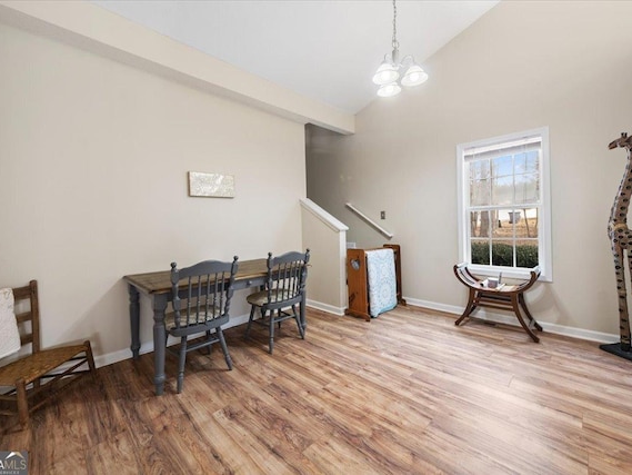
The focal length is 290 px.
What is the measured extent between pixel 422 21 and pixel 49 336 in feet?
15.2

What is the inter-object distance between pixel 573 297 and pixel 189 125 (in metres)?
4.20

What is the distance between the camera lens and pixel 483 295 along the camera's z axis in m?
3.07

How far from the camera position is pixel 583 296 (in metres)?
2.79

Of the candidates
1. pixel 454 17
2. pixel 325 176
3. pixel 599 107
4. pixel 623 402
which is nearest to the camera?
pixel 623 402

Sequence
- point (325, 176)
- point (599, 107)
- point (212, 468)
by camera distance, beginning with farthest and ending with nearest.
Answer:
point (325, 176)
point (599, 107)
point (212, 468)

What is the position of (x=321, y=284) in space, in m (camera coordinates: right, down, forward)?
(0.07, 0.63, 3.89)

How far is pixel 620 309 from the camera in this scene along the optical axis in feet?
8.03

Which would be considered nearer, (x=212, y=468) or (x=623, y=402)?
(x=212, y=468)

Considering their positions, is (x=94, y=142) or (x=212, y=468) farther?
(x=94, y=142)

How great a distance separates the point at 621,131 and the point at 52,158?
4726 mm

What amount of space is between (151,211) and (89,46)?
137 centimetres

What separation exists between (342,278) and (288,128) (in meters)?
2.17

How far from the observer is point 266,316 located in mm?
3382

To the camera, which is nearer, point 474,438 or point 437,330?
point 474,438

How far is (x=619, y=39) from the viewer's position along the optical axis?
2.56 m

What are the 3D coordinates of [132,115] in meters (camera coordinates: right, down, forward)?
(-1.64, -1.09, 2.54)

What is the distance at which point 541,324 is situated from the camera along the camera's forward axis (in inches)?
118

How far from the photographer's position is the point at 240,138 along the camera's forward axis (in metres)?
3.38

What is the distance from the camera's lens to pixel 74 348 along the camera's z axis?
6.72 ft

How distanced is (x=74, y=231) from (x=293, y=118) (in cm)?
280

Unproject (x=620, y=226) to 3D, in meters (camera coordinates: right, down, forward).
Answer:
(2.45, -0.09, 2.34)

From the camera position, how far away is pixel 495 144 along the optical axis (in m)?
3.25
